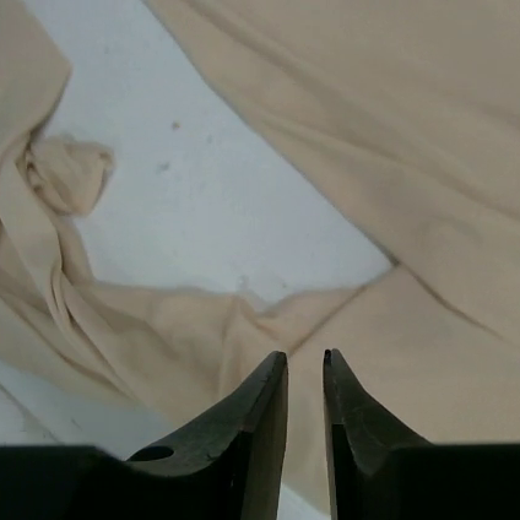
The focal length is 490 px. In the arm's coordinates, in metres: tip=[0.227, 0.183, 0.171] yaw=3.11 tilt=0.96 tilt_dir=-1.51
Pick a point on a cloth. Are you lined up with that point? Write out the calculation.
Cloth: at (518, 147)
Spot straight below the gripper: (346, 349)
Gap right in the image ≈ 0.100 m
Gap up in the image ≈ 0.112 m
Image right, in the arm's axes = (cos(yaw), sin(yaw)) = (cos(3.11), sin(3.11)) = (-1.000, 0.032)
Image up, in the arm's axes = (-sin(yaw), cos(yaw)) = (-0.032, -1.000)
Move = gap right · image right + gap up · image up = 0.100 · (-1.000, 0.032) + 0.112 · (-0.032, -1.000) = (-0.104, -0.109) m
Goal = tip + move = (0.227, 0.183) + (-0.104, -0.109) = (0.123, 0.074) m
Length of the move = √((-0.104)² + (-0.109)²) = 0.151 m
Lined up (within 0.02 m)? 0.151 ≥ 0.02, so no
